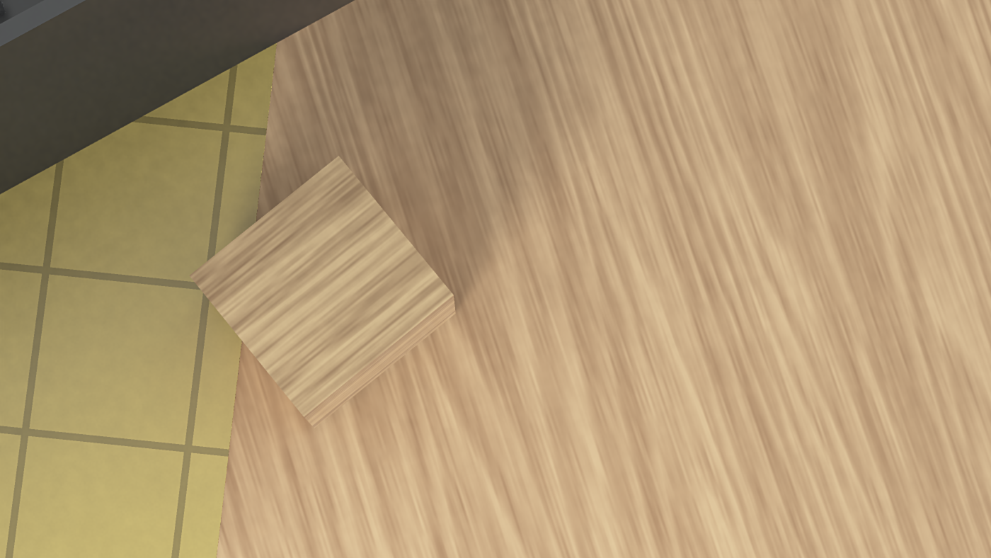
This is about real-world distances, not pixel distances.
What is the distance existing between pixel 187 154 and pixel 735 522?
0.18m

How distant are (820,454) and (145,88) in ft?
0.67

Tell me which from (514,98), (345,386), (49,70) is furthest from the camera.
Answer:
(514,98)

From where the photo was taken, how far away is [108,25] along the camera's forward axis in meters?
0.59

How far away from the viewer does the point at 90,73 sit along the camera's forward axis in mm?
613

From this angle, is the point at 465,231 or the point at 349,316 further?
the point at 465,231

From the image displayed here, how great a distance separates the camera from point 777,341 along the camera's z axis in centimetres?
67.0

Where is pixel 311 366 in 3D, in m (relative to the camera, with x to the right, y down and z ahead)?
(-0.047, 0.022, 0.629)

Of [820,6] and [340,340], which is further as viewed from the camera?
[820,6]

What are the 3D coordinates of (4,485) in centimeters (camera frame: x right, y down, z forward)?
(-13.2, 5.6, 66.4)

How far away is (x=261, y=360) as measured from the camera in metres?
0.63

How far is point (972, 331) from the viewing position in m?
0.67

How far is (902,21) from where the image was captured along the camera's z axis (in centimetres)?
68.2

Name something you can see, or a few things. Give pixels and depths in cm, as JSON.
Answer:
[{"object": "block", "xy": [325, 292], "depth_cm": 63.2}]

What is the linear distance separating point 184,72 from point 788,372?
0.596 ft

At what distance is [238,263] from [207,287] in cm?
1.0

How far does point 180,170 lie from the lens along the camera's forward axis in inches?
26.59

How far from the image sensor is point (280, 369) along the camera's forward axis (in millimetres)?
629
